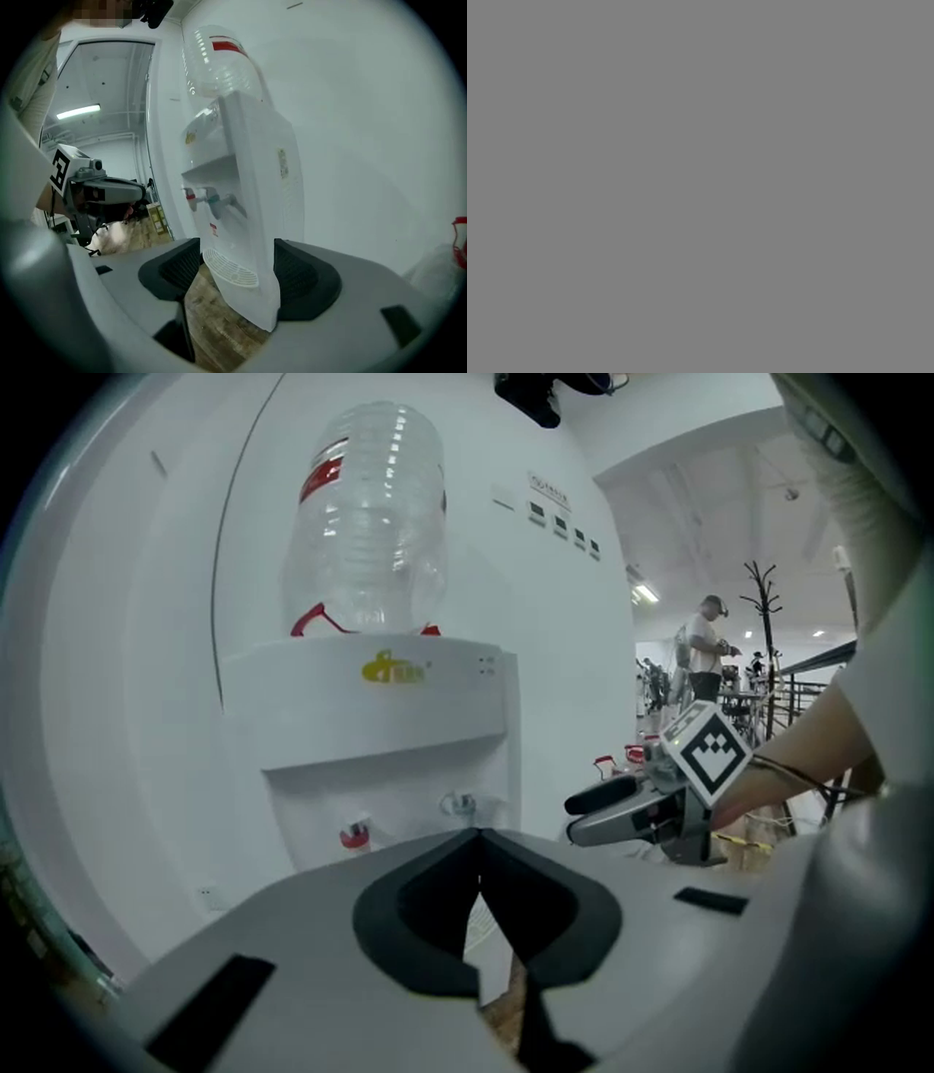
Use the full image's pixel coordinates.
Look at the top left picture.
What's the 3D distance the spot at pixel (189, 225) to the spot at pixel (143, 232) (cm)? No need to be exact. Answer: About 164 cm.
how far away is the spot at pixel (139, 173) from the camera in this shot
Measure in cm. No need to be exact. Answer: 317 cm from the camera.
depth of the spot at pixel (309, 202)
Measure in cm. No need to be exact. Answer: Maybe 34 cm.
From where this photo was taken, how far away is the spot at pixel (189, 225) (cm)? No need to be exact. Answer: Depth: 80 cm.
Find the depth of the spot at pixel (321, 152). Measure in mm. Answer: 283 mm.
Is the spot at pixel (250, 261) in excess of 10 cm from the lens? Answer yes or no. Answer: Yes
